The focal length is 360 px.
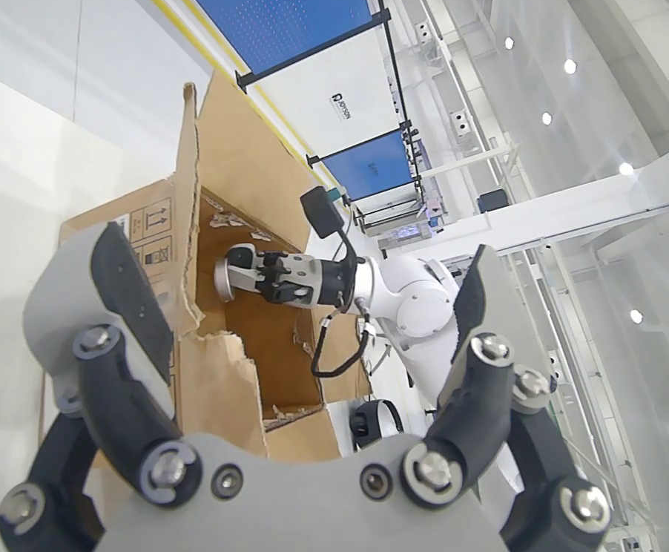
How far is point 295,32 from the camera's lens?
2071 millimetres

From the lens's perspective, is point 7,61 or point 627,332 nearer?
point 7,61

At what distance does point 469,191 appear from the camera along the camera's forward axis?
24.782 ft

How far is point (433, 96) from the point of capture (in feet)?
24.940

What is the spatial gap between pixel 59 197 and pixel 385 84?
283.1 cm

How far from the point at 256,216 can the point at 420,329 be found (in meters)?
0.243

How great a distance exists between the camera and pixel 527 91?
7.358 m

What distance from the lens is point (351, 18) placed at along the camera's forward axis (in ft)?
6.730

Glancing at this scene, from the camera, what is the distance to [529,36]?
7.028 m

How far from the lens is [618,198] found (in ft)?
19.709

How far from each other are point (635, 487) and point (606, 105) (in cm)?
715.3

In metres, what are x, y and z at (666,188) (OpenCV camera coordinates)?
(5.189, -1.349, 5.513)

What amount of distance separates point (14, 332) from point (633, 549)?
33.212ft

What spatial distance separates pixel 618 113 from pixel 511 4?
3322 mm

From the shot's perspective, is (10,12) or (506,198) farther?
(506,198)

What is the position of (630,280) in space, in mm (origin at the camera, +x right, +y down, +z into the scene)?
(5918, 104, 7383)

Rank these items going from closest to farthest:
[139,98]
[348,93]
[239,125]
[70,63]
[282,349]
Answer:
[239,125] < [282,349] < [70,63] < [139,98] < [348,93]

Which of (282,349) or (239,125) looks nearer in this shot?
(239,125)

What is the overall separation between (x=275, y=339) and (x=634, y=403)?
9.146 m

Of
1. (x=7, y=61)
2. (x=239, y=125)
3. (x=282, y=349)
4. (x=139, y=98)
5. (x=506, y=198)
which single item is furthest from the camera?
(x=506, y=198)

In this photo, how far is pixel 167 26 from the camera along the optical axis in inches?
67.78

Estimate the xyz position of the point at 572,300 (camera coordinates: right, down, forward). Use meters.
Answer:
(4.897, 0.505, 7.711)

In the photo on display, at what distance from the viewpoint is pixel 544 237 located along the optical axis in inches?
247.99
